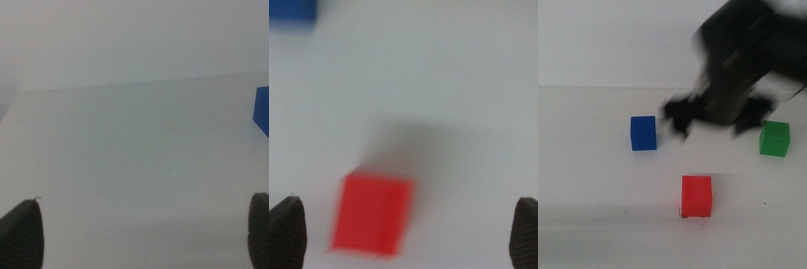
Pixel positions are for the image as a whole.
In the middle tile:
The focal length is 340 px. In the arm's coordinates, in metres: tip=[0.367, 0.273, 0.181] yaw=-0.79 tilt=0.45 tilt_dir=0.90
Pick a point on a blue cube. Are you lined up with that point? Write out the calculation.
Blue cube: at (278, 11)
Where the gripper would land: (409, 194)
Gap right in the picture ≈ -0.101 m
Gap up in the picture ≈ 0.140 m
Picture right, in the arm's axes = (cos(yaw), sin(yaw)) = (cos(-0.79), sin(-0.79)) = (0.704, -0.710)
Picture up, in the arm's axes = (-sin(yaw), cos(yaw)) = (0.710, 0.704)
Move = gap right × picture right + gap up × picture up = -0.101 × (0.704, -0.710) + 0.140 × (0.710, 0.704) = (0.028, 0.170) m
Goal = tip + move = (0.367, 0.273) + (0.028, 0.170) = (0.395, 0.443) m
Length of the move = √(0.028² + 0.170²) = 0.172 m
Lined up (within 0.02 m)? 0.172 ≥ 0.02, so no
